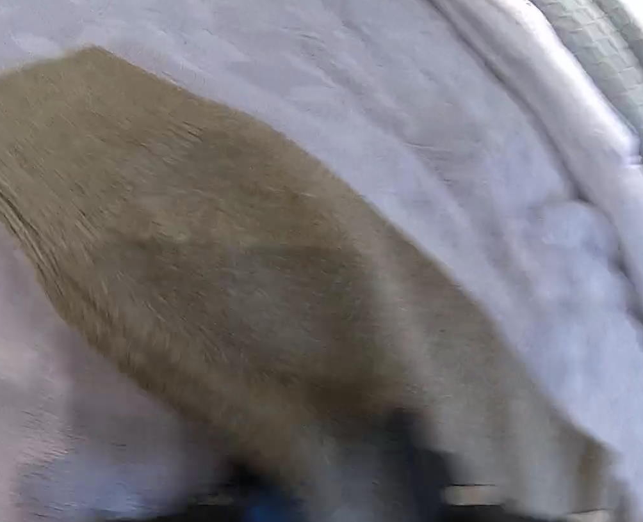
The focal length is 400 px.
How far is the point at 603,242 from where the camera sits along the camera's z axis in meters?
0.367

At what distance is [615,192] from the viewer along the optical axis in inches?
16.41

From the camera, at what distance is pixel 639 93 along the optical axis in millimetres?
819

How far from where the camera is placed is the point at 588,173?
0.410 metres

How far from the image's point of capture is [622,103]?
86.2 centimetres

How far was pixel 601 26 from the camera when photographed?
0.815 meters

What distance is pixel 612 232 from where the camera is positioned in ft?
1.312

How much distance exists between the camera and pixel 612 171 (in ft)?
1.386

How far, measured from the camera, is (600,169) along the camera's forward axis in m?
0.415
